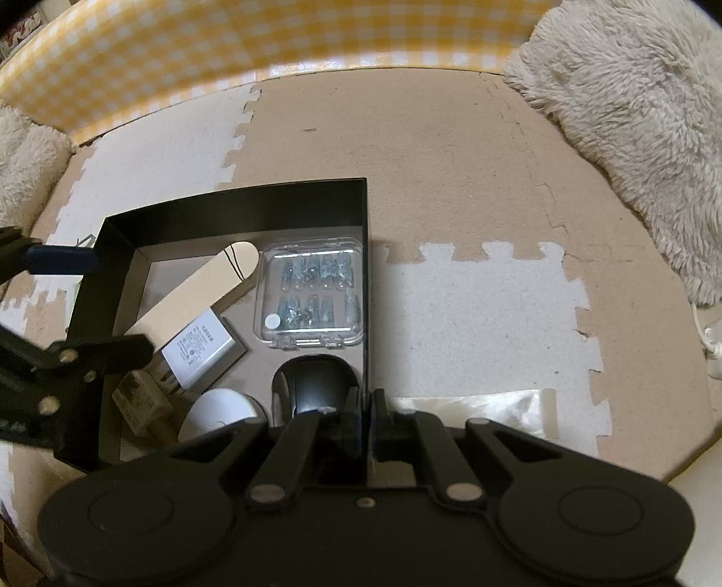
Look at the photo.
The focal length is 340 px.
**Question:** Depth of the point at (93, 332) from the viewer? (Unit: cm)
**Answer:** ~17.7 centimetres

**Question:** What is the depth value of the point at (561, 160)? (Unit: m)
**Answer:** ~0.270 metres

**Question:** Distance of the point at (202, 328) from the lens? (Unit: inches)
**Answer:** ~7.7 inches

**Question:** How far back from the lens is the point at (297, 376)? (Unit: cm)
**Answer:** ~17.7 centimetres

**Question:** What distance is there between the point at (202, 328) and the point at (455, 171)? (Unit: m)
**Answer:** ~0.234 metres

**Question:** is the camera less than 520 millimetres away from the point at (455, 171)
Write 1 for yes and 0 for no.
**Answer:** 1

